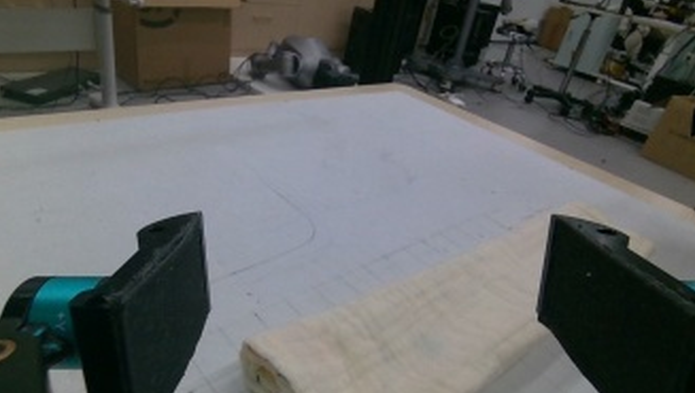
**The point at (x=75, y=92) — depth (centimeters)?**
~199.6cm

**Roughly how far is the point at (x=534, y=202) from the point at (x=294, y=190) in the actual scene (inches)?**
~8.5in

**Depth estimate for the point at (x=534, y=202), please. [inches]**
~16.3in

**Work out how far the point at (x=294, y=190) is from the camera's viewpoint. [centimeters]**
~34.9cm

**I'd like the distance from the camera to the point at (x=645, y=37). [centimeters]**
~347.9cm

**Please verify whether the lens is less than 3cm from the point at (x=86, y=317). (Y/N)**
N

